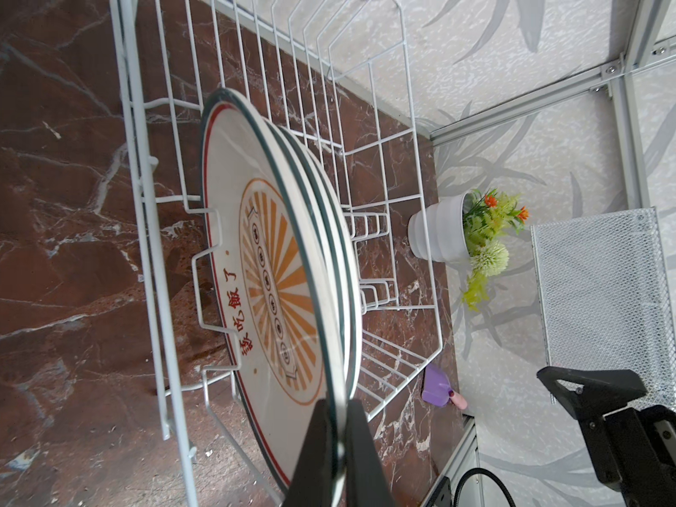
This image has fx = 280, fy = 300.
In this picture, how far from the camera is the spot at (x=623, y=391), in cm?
24
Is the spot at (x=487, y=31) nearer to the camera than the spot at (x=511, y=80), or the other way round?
spot at (x=487, y=31)
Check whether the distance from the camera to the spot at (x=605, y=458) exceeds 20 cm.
Yep.
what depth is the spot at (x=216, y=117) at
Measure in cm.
16
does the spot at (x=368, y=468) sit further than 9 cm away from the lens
Nope.
